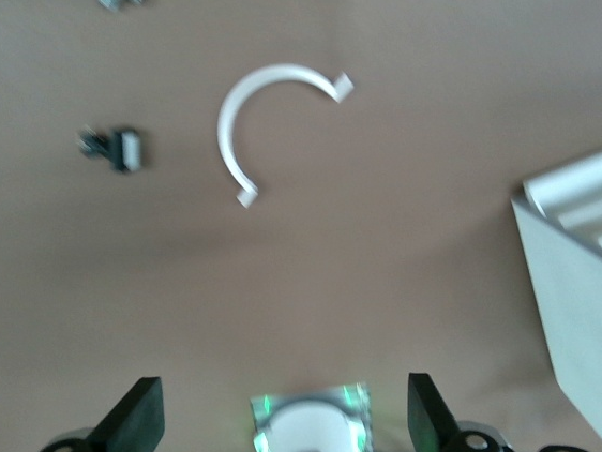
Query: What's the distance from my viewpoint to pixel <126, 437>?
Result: 12.3 cm
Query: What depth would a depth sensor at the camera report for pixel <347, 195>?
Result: 54.8 cm
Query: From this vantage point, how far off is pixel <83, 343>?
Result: 61.8 cm
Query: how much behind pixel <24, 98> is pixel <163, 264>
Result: 8.7 cm
